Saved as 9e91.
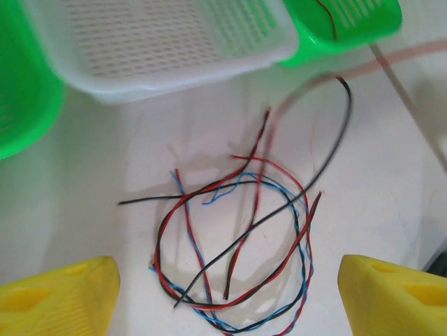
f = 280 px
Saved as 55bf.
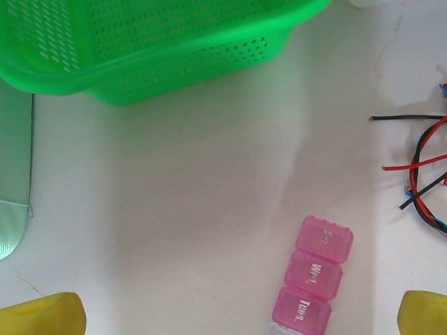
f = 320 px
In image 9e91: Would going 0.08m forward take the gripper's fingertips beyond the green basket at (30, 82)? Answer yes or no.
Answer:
No
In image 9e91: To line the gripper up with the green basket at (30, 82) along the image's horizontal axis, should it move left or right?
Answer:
left
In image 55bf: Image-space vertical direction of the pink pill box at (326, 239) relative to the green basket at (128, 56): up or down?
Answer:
down
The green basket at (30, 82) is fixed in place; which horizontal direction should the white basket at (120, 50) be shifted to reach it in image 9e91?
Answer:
left
